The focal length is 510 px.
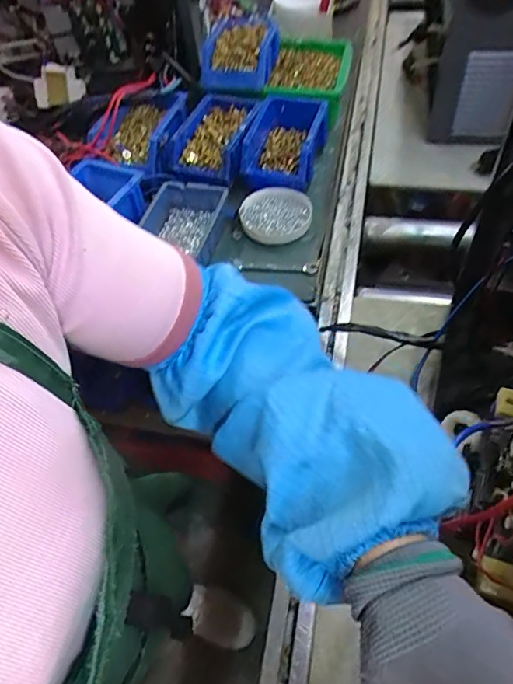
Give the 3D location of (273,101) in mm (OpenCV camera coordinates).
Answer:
(28, -390, 825)

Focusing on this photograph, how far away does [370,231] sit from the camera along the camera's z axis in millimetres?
795

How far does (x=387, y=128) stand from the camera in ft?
3.031

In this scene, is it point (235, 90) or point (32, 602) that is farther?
point (235, 90)

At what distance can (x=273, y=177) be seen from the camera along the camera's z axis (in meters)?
0.777

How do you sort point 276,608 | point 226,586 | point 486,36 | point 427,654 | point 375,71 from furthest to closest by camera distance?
point 226,586
point 375,71
point 486,36
point 276,608
point 427,654

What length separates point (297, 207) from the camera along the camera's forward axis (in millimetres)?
747

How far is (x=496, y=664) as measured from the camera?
198 mm

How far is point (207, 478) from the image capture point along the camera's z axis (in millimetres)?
1130

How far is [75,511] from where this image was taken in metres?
0.249

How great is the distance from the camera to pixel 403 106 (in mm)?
991

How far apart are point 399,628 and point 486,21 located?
83.7cm

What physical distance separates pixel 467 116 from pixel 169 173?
53.4cm

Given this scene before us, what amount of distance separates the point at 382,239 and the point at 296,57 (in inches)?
14.73

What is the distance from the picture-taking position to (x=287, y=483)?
0.877 feet

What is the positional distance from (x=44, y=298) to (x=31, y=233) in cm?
3.0

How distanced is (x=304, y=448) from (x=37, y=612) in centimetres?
14.3

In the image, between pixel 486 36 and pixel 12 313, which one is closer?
pixel 12 313

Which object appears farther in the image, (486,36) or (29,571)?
(486,36)

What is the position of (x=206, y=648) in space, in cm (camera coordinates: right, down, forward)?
(-10.9, 66.9, 111.0)

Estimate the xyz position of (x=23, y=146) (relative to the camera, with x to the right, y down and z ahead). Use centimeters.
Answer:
(-10.9, -9.2, 23.8)

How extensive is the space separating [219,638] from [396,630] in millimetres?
992

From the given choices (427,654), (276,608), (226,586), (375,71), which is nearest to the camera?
(427,654)
